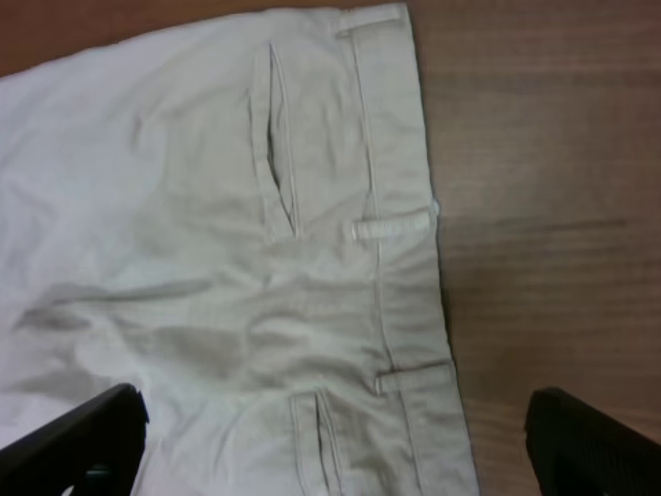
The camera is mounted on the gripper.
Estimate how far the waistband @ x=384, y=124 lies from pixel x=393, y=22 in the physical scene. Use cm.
7.1 centimetres.
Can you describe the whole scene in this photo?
A pale beige garment, apparently trousers or shorts, lies on a brown wood-grain surface. Its waistband with belt loops runs down the middle of the view, and two slit pockets are visible. Dark gripper fingertips show at the lower left and lower right edges.
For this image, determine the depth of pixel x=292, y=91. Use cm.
32.7 centimetres.
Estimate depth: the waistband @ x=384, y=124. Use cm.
30.9 centimetres.
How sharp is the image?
It is somewhat soft and blurry, with little fine detail.
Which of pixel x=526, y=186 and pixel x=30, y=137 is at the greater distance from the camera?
Pixel x=30, y=137.
